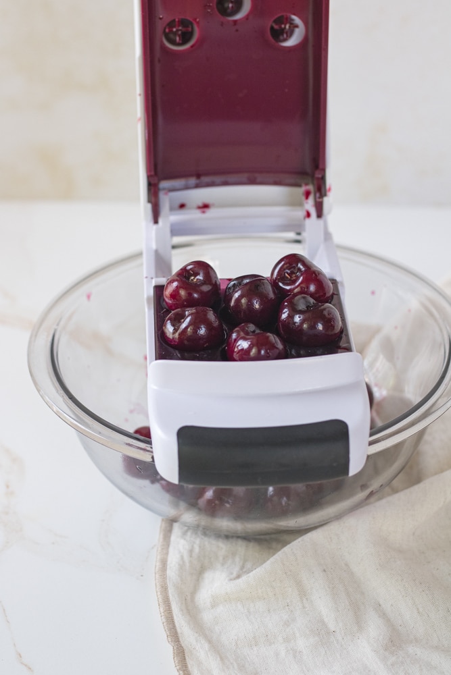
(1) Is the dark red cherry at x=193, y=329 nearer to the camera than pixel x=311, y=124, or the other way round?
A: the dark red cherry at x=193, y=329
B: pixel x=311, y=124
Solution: A: the dark red cherry at x=193, y=329
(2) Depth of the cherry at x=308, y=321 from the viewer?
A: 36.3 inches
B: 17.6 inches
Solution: B: 17.6 inches
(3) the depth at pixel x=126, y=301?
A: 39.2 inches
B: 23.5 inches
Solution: B: 23.5 inches
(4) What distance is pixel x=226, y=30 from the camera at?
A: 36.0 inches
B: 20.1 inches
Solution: B: 20.1 inches
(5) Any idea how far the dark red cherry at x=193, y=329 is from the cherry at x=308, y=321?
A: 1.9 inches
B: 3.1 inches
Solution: A: 1.9 inches
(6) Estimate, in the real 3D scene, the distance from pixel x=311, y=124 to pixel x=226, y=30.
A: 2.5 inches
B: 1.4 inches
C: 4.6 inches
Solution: A: 2.5 inches
